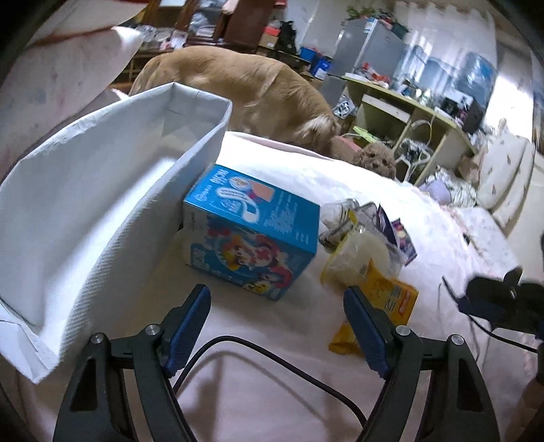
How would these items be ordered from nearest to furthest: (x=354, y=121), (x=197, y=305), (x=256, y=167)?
(x=197, y=305)
(x=256, y=167)
(x=354, y=121)

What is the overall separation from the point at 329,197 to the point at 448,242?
0.428 meters

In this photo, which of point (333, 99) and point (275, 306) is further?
point (333, 99)

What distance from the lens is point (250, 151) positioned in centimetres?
38.6

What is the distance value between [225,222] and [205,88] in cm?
69.9

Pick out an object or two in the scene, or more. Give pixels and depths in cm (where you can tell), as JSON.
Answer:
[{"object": "white bin", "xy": [102, 204]}, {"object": "blue carton", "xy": [252, 228], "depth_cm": 13.9}]

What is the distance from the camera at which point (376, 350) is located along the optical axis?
6.6cm

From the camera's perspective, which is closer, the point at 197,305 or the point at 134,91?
the point at 197,305

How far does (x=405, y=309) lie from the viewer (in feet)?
0.594

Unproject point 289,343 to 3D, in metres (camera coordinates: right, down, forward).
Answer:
(0.012, 0.100, 0.169)

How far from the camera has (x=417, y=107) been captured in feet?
2.532

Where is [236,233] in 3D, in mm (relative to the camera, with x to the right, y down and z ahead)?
(-27, 1, 145)

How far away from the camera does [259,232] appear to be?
140 millimetres

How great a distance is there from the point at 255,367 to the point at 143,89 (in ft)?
3.072

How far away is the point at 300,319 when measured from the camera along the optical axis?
0.617ft

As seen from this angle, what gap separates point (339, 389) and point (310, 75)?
2.278 m

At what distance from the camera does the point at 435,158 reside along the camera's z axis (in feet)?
2.435

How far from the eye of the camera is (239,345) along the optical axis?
0.154m
